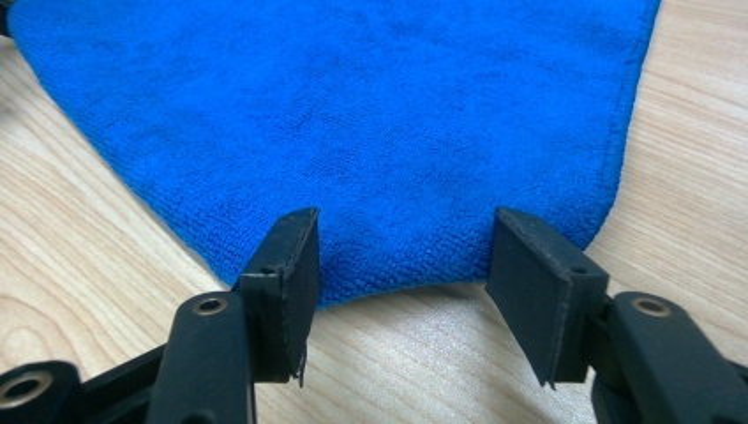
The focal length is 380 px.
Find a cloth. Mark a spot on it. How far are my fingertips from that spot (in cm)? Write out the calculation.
Where the fingertips would meet: at (403, 234), depth ~ 11.2 cm
Cloth: at (351, 115), depth ~ 15.3 cm
Ahead = object depth - fingertip depth = 15.3 - 11.2 = 4.1 cm
Right of the fingertips ~ -1.7 cm
Down from the fingertips ~ -4.5 cm
Distance = sqrt(ahead**2 + right**2 + down**2) = sqrt(4.1**2 + (-1.7)**2 + (-4.5)**2) = 6.3 cm
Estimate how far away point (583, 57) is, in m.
0.160
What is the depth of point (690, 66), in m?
0.155
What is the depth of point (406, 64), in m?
0.168
